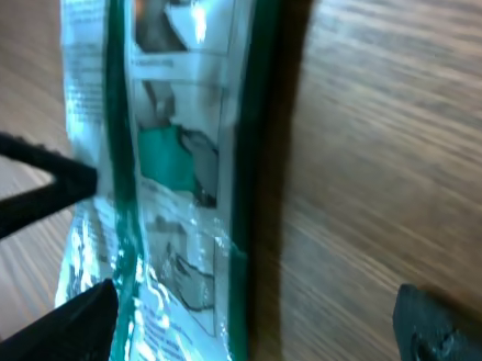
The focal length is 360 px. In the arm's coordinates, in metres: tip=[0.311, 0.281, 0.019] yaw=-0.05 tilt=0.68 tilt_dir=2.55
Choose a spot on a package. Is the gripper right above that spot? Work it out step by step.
Package: pixel (167, 33)
Going straight down, the gripper lands at: (306, 266)
Gap right in the picture ~ -0.044 m
Gap up in the picture ~ 0.078 m
Picture right, in the arm's axes = (cos(yaw), sin(yaw)) = (cos(-0.05), sin(-0.05)) = (0.999, -0.050)
Picture up, in the arm's axes = (-sin(yaw), cos(yaw)) = (0.050, 0.999)
Move = gap right * picture right + gap up * picture up = -0.044 * (0.999, -0.050) + 0.078 * (0.050, 0.999) = (-0.040, 0.080) m
Goal = tip + move = (0.311, 0.281) + (-0.040, 0.080) = (0.271, 0.361) m
Length of the move = sqrt((-0.040)**2 + 0.080**2) = 0.089 m
Lined up (within 0.02 m)? 0.089 >= 0.02, so no
